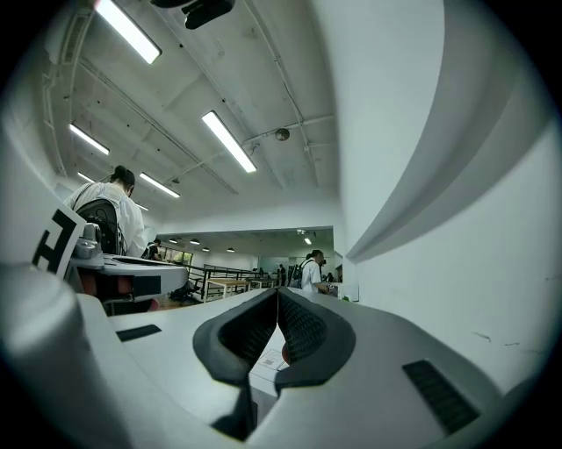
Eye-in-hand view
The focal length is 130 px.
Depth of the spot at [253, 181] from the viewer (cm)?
Close to 335.2 cm.

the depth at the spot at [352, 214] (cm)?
131.2 cm from the camera.

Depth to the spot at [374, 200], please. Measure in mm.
It's 625 mm away.

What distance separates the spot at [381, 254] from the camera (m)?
About 0.901 m from the camera.

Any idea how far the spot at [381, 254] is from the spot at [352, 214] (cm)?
My estimate is 53.7 cm.

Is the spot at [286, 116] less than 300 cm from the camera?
Yes.

